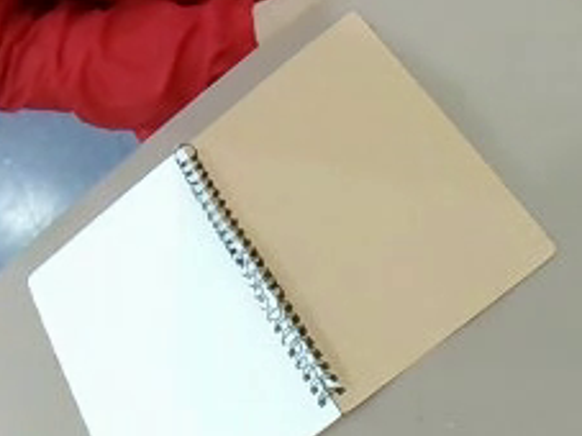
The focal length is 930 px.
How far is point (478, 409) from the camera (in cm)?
46.0
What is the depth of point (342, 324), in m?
0.496
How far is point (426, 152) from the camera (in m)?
0.511
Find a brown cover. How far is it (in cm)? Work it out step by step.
Location: (373, 198)
Opposite edges: (278, 276), (456, 129)
Apparent span = √((456 - 278)² + (276 - 129)²) = 231 px
True span ≈ 12.9 cm
Distance from the camera = focal length × true span / apparent span = 930 × 12.9 / 231 = 51.9 cm
